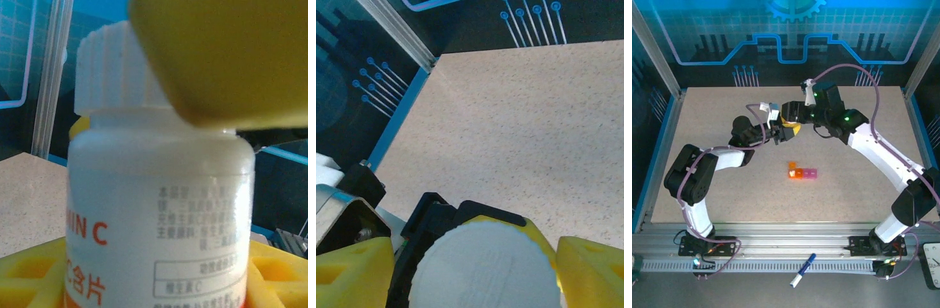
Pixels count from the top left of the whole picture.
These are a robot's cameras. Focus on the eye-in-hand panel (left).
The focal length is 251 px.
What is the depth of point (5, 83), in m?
0.574
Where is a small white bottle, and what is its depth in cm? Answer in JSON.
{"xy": [161, 212], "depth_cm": 4.7}
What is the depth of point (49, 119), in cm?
73.2
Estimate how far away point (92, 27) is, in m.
0.658
